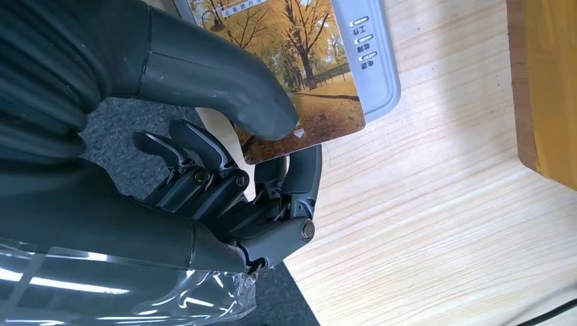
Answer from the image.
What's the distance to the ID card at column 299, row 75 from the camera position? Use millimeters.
144mm
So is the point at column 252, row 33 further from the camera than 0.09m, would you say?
yes
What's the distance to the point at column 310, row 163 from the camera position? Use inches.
6.0in
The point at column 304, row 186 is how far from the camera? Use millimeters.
148mm
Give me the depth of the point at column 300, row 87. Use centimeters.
14.5cm
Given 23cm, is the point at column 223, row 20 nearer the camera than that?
yes
